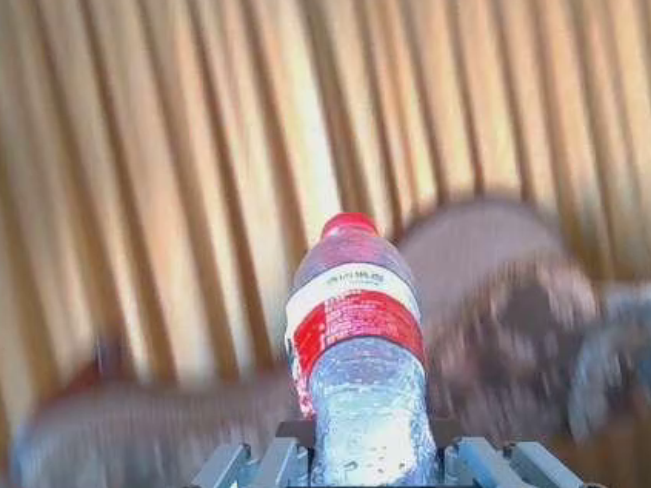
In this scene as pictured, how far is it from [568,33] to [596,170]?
57.5 cm

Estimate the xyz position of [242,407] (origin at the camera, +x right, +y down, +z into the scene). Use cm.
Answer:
(-21.2, 41.8, 152.7)

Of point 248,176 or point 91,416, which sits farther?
point 248,176

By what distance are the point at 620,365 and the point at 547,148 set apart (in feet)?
4.719

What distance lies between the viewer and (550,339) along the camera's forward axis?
149.1 cm

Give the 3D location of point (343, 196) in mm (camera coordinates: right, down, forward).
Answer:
(69, -172, 2246)

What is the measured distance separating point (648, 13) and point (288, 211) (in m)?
1.793

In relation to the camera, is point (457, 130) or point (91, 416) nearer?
point (91, 416)

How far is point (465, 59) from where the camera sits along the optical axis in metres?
2.434

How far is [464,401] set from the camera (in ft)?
4.665

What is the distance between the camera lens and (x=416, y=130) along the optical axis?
2.378 meters

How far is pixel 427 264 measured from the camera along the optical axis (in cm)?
171.3

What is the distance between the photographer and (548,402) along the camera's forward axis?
1442mm

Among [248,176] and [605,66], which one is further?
[605,66]

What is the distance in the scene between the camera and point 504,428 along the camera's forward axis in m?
1.394

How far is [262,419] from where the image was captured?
1.447m

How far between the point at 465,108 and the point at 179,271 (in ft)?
4.171

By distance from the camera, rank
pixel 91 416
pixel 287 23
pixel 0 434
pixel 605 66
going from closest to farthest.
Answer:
pixel 91 416 → pixel 0 434 → pixel 287 23 → pixel 605 66

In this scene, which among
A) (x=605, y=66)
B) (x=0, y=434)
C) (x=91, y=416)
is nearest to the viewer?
(x=91, y=416)

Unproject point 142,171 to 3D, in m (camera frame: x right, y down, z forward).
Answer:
(-0.623, -0.244, 2.108)

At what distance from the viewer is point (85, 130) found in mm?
2075

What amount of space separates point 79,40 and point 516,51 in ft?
5.378

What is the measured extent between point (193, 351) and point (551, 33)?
1909 mm
